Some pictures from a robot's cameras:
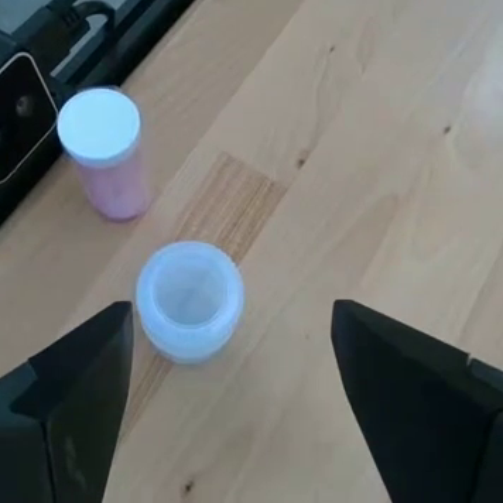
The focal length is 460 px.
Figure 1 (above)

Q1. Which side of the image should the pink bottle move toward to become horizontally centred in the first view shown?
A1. right

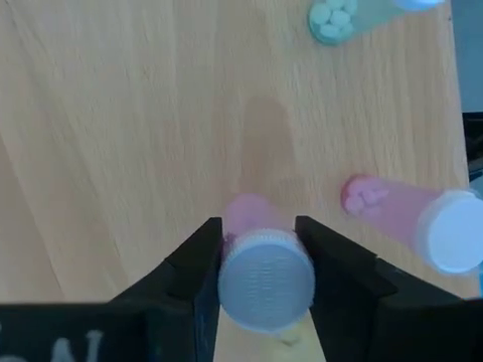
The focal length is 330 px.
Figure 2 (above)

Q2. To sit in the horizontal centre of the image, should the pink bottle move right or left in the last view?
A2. left

